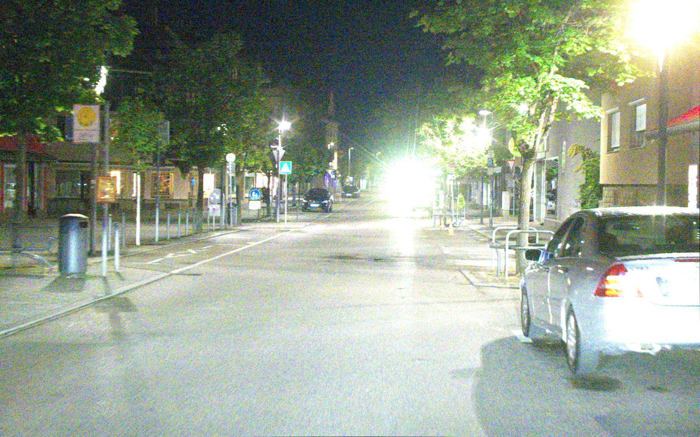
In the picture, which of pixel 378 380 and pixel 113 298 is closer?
pixel 378 380

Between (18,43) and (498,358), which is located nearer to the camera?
(498,358)

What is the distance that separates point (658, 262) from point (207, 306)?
8.06m

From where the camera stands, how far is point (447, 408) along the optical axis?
8880mm

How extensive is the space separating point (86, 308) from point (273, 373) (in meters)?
6.28

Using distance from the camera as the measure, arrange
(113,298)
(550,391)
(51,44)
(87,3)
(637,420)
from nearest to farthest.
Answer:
(637,420), (550,391), (113,298), (87,3), (51,44)

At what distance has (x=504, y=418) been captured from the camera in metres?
8.52

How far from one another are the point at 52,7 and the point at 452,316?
11.2 m

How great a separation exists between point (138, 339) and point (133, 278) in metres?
8.51

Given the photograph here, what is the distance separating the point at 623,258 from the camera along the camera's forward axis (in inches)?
396

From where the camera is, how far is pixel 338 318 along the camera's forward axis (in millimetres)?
15096

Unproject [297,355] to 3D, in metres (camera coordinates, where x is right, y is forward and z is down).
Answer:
(-0.47, 11.69, 1.31)

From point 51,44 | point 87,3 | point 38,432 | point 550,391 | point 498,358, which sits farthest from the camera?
point 51,44

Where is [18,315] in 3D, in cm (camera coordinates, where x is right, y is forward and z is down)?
(-390, 1481, 120)

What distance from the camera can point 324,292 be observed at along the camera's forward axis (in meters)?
18.8

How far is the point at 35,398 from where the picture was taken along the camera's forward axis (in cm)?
913

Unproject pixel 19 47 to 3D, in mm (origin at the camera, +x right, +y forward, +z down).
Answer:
(-6000, 22829, -3018)

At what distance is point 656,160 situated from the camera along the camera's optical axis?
108ft

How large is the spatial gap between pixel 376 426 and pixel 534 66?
1593cm

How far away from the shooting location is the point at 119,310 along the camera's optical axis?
1617 cm

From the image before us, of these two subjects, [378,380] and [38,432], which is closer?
[38,432]

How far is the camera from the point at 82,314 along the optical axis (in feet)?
50.5

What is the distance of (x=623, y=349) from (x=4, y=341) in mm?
6163
